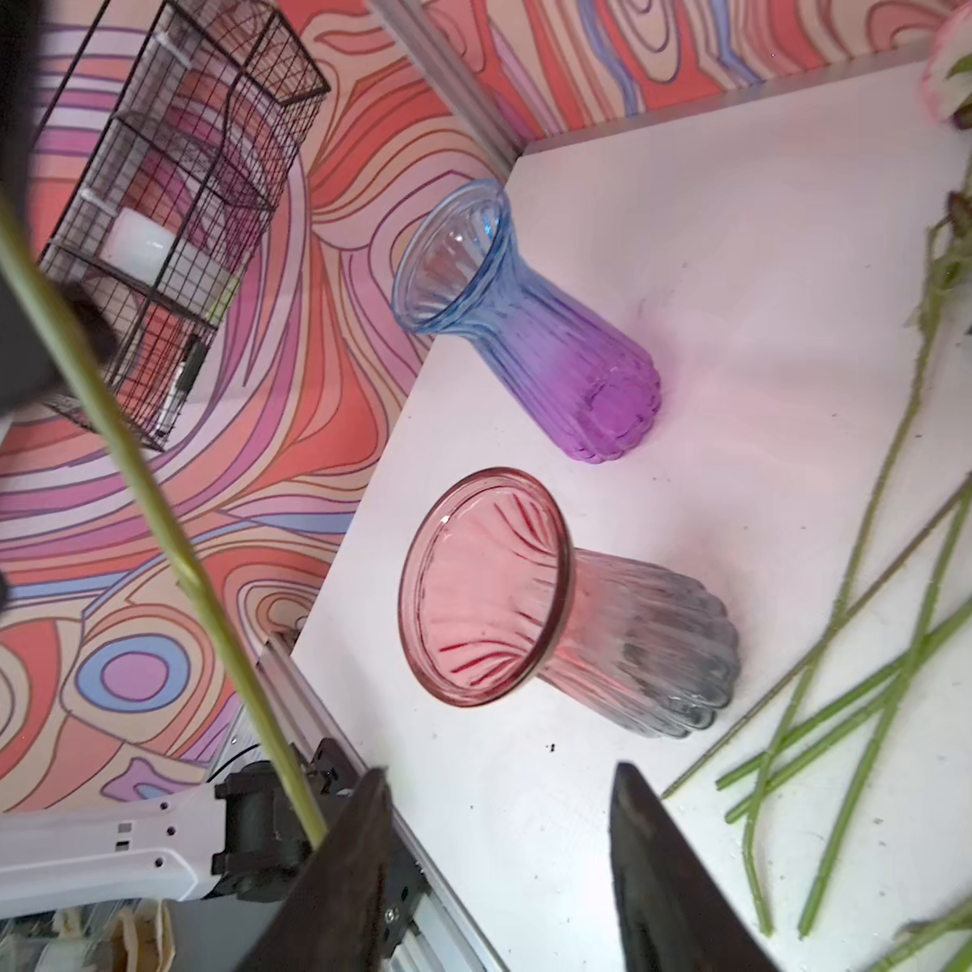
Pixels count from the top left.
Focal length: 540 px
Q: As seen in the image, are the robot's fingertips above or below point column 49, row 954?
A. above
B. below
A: A
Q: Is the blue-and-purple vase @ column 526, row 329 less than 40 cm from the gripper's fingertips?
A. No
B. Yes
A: B
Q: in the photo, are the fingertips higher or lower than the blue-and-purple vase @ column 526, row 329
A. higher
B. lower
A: B
